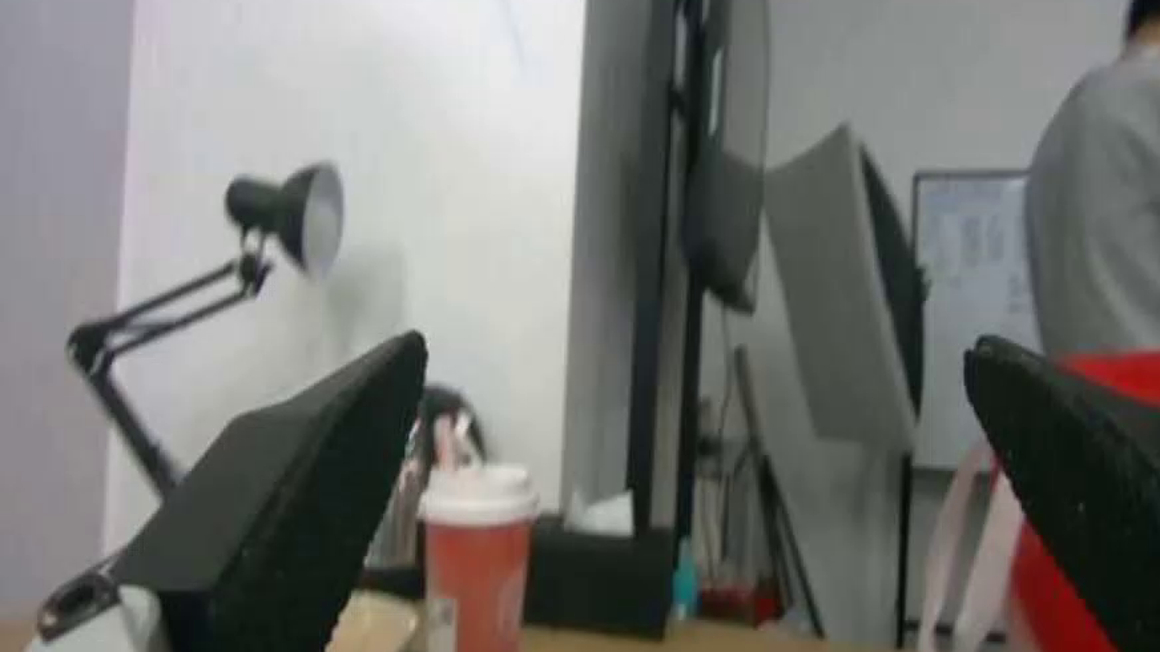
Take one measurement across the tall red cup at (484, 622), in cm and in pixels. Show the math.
Actual size ≈ 6.7 cm
Edge pixels: (426, 622), (520, 622)
Size in the image = 520 − 426 = 94 px
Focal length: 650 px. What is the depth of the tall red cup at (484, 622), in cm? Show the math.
Depth = focal length × actual size / size in the image = 650 × 6.7 / 94 = 46.3 cm
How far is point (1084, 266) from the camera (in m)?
1.032
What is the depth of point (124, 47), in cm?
112.5
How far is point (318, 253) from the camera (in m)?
0.881
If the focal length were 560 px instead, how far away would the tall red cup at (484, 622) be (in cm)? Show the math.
Depth = focal length × actual size / size in the image = 560 × 6.7 / 94 = 39.9 cm
